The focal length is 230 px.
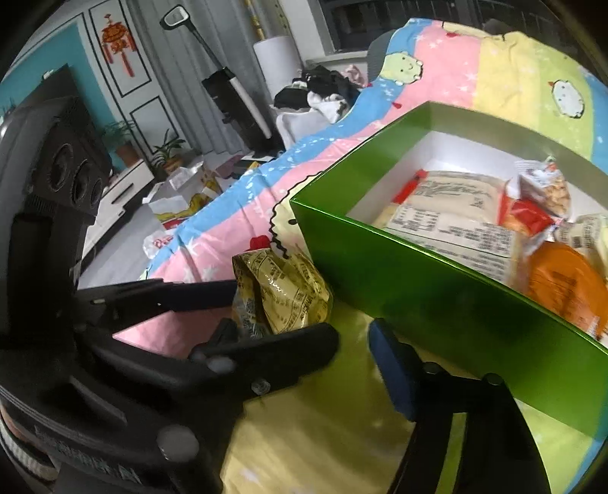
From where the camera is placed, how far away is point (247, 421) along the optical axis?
109 millimetres

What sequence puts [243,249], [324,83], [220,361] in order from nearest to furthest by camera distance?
[220,361] < [243,249] < [324,83]

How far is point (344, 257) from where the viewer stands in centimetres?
10.3

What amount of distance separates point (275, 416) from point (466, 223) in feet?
0.528

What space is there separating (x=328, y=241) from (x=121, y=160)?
2.120m

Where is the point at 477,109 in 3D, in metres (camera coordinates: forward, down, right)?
(0.238, -0.243, 0.283)

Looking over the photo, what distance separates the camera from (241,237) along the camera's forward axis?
19.5 cm

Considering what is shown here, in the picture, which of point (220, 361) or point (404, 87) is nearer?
point (220, 361)

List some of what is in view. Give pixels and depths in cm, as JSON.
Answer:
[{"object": "green box", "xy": [437, 304], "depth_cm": 7.7}]

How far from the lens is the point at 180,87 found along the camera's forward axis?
51.49 inches

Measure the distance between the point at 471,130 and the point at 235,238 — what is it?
0.251 metres

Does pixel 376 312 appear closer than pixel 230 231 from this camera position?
Yes

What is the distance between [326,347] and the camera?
83 mm

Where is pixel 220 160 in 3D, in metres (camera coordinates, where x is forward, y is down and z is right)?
(1.606, -0.766, -0.619)

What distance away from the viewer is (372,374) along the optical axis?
4.43 inches

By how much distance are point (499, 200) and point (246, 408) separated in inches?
8.85

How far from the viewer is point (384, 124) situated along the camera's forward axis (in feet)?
0.950

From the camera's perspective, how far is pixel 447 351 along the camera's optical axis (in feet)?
0.305
